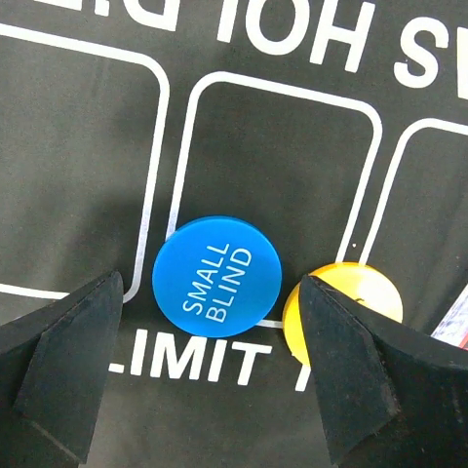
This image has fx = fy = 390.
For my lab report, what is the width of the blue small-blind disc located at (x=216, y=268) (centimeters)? The physical width of the blue small-blind disc located at (x=216, y=268) comes out to 5.0cm.
